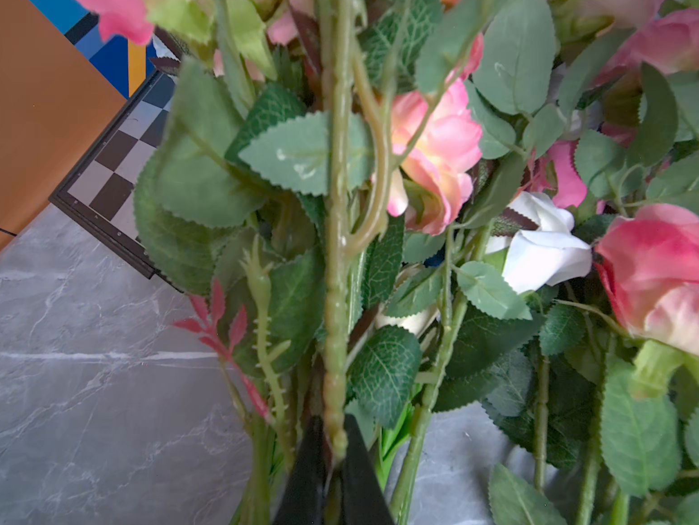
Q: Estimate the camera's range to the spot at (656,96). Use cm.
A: 16.0
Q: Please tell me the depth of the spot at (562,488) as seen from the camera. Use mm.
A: 160
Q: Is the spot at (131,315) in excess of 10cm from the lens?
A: yes
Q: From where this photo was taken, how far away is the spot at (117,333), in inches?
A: 9.8
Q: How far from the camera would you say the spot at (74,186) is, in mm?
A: 265
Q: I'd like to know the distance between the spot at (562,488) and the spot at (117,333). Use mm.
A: 323
